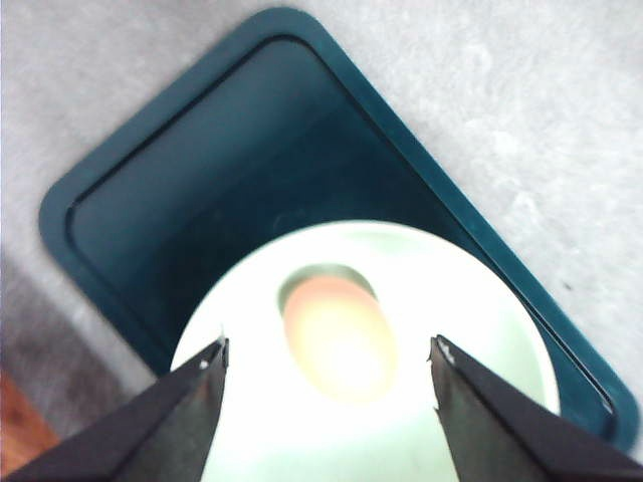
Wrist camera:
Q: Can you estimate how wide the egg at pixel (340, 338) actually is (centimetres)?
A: Roughly 4.3 cm.
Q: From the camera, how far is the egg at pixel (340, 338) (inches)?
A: It's roughly 7.5 in from the lens.
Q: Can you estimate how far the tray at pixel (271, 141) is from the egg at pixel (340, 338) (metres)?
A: That's roughly 0.097 m.
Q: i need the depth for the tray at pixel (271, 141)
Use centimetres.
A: It's about 21.6 cm away.
